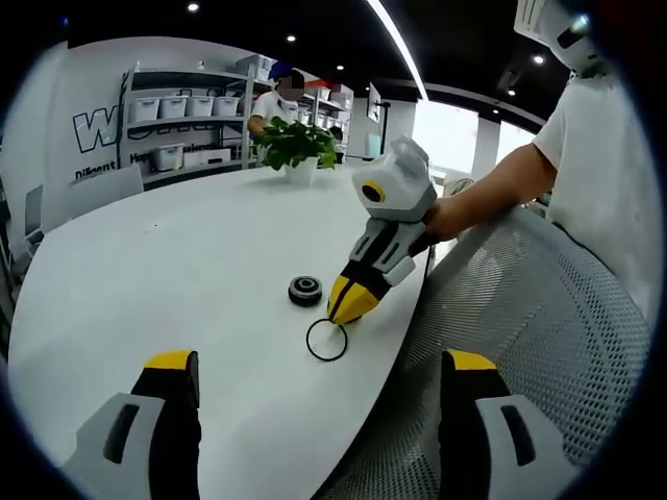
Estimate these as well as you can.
the potted plant depth estimate (m): 0.82
